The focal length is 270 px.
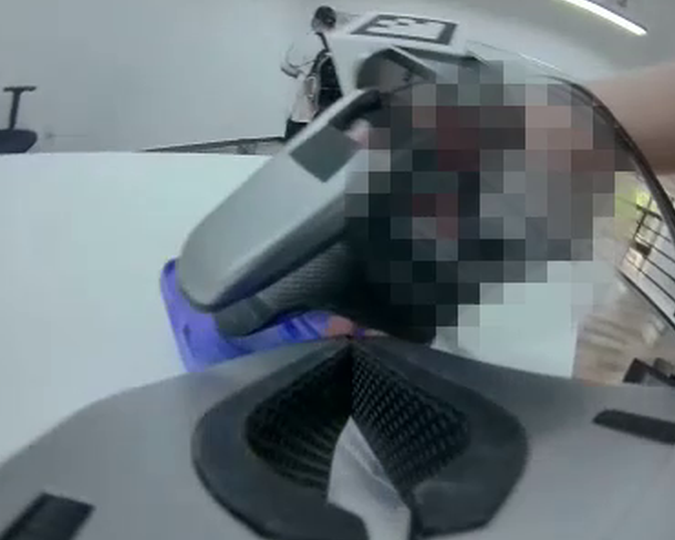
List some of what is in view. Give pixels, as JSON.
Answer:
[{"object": "pale strip", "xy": [373, 475]}]

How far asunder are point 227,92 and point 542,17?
453.8 cm

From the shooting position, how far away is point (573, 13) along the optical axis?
6.658 feet

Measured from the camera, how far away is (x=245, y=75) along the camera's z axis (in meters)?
2.838

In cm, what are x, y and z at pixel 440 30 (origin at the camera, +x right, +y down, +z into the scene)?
(5.1, -11.5, 9.7)

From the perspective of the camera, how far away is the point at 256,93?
3.211m

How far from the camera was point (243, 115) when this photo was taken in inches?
127.29

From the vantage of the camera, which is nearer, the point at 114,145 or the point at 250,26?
the point at 114,145

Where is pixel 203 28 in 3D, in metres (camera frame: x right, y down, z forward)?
(-1.403, -2.335, 1.923)

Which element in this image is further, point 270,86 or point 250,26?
point 270,86

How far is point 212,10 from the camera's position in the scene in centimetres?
186.2

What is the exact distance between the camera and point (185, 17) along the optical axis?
5.528 feet

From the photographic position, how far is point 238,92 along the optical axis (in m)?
2.896

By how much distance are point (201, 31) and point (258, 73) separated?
116.8cm

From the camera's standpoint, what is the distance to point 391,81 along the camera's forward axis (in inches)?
3.82

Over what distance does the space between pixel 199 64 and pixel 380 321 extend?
329.0cm

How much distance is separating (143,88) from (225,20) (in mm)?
1230
